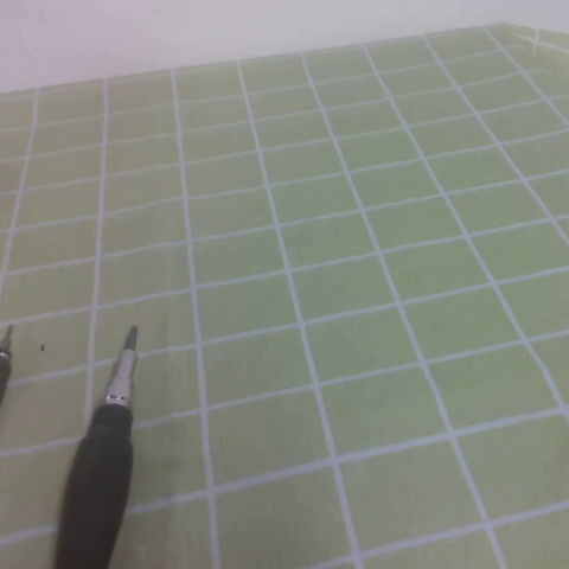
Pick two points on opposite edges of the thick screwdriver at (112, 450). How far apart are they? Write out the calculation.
True size ≈ 2.3 cm
Opposite edges: (79, 444), (133, 455)
Size in the image = √((133 − 79)² + (455 − 444)²) = 55 px
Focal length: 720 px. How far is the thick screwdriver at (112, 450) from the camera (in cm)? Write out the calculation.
Distance from the camera = focal length × true size ÷ size in the image = 720 × 2.3 ÷ 55 = 30.1 cm
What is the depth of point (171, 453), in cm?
29.3
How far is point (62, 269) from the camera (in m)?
0.383
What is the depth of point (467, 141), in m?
0.454
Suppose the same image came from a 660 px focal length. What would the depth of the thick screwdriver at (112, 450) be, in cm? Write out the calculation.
Distance from the camera = focal length × true size ÷ size in the image = 660 × 2.3 ÷ 55 = 27.6 cm
